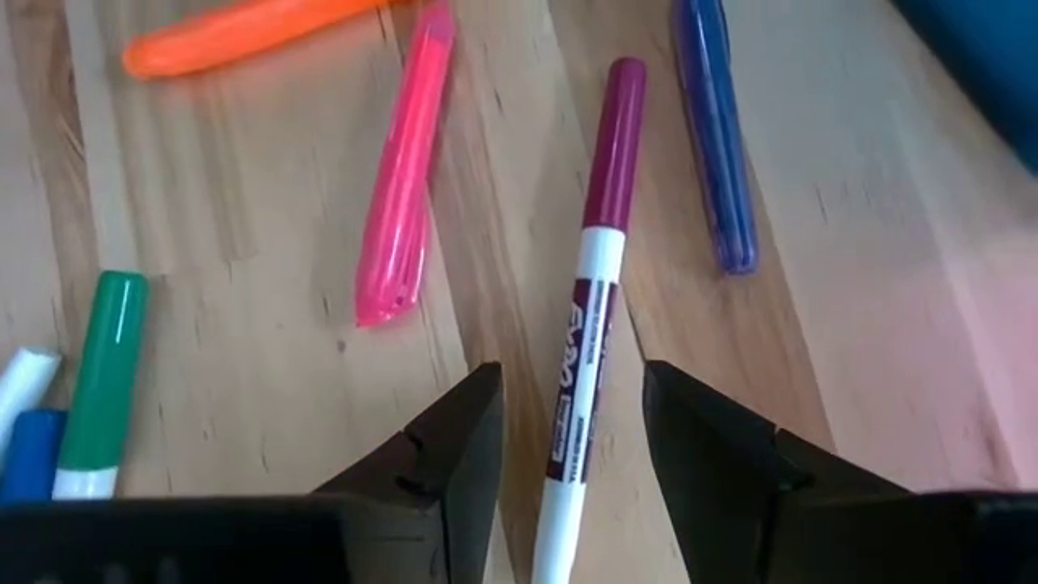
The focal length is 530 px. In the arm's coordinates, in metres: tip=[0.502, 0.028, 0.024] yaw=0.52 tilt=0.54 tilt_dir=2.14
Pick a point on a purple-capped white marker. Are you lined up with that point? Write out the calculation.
Purple-capped white marker: pixel (587, 292)
Spot straight below the gripper: (575, 381)
Error right in the picture ≈ 0.003 m
Error up in the picture ≈ 0.022 m
Picture right, in the arm's axes = (cos(yaw), sin(yaw)) = (cos(0.52), sin(0.52)) = (0.868, 0.497)
Picture up, in the arm's axes = (-sin(yaw), cos(yaw)) = (-0.497, 0.868)
Move = error right · picture right + error up · picture up = 0.003 · (0.868, 0.497) + 0.022 · (-0.497, 0.868) = (-0.008, 0.021) m
Goal = tip + move = (0.502, 0.028) + (-0.008, 0.021) = (0.494, 0.049) m
Length of the move = √((-0.008)² + 0.021²) = 0.022 m
Lined up (within 0.02 m)? 0.022 ≥ 0.02, so no
